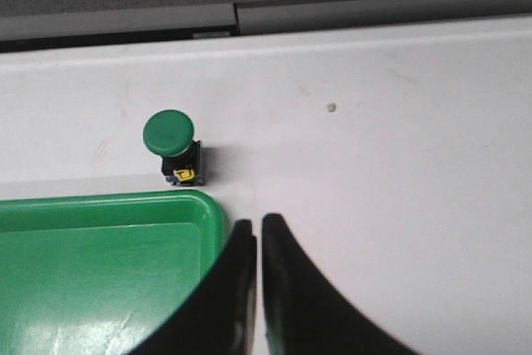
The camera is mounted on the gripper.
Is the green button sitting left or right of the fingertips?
left
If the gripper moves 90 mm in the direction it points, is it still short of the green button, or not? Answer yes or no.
yes
